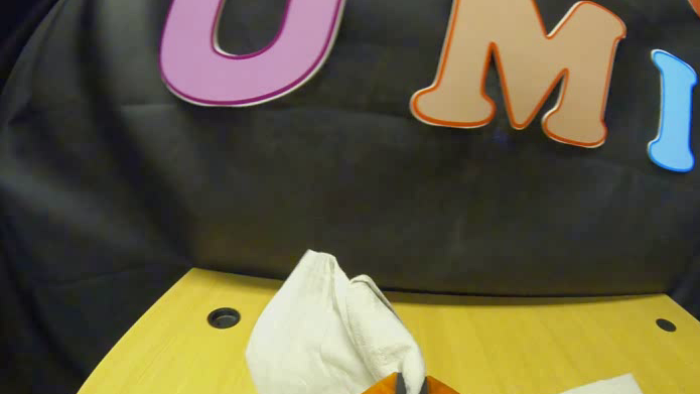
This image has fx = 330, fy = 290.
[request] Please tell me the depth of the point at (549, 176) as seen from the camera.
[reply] 16.4 in, roughly.
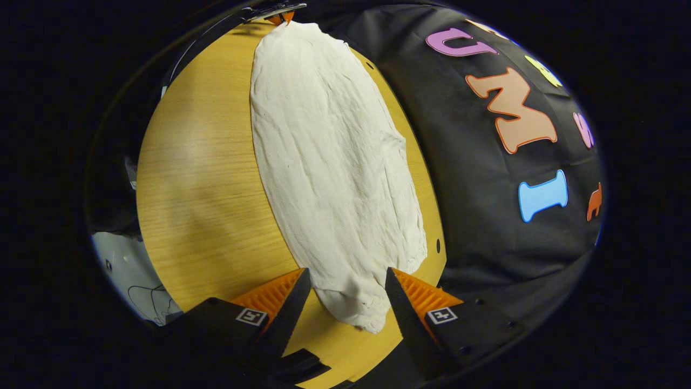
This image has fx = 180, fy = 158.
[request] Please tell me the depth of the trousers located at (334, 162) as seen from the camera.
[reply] 7.5 in, roughly.
